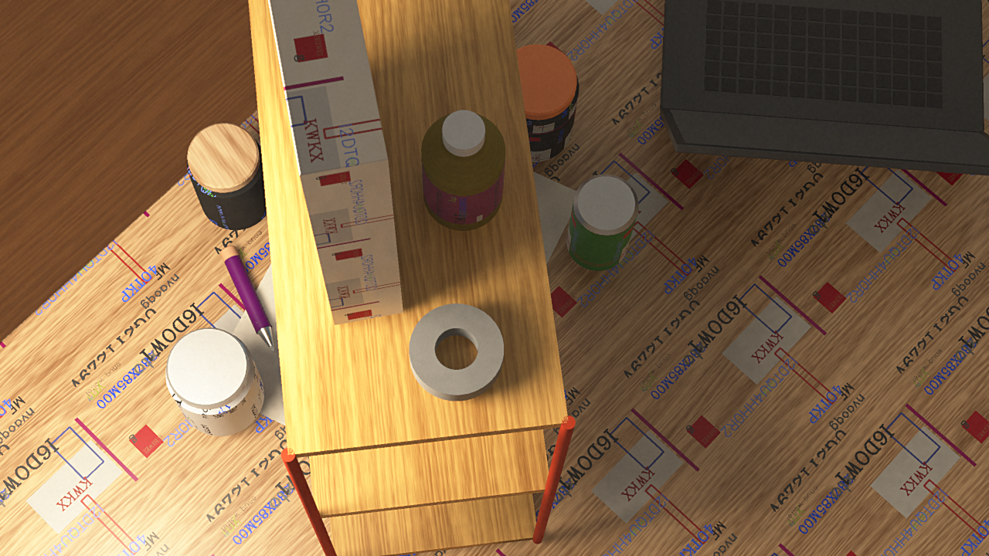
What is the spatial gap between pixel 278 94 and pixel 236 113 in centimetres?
142.9

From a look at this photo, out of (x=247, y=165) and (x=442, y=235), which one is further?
(x=247, y=165)

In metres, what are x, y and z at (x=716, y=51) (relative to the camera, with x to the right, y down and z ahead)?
(0.247, -0.252, 1.904)

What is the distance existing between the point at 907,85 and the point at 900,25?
0.073m

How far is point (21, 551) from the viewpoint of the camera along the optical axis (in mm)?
1727

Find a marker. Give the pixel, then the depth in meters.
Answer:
(248, 294), 1.798 meters

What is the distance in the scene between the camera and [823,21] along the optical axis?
6.298ft

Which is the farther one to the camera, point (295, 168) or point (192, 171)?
point (192, 171)

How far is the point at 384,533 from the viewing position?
1728mm

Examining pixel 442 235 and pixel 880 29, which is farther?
pixel 880 29

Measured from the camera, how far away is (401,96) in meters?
1.342

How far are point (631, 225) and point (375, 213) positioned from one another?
2.247 feet

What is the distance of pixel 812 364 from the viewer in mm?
1806

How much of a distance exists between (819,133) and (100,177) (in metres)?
1.326

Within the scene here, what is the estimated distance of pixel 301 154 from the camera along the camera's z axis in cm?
99.9

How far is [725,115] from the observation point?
1860mm

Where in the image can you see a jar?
(548, 99)

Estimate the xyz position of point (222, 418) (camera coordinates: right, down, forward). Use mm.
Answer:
(-269, 139, 1697)

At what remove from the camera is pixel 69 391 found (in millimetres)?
1780
